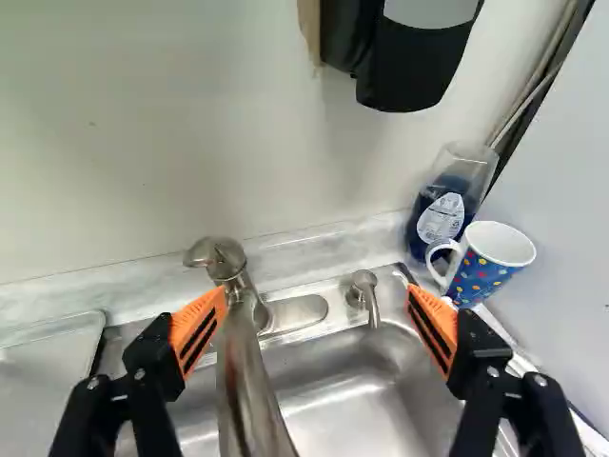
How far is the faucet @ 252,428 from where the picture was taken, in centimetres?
Depth: 13.7 centimetres.
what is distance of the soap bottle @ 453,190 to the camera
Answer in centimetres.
33.1 centimetres, roughly.
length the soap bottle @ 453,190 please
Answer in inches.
8.4 inches end to end.
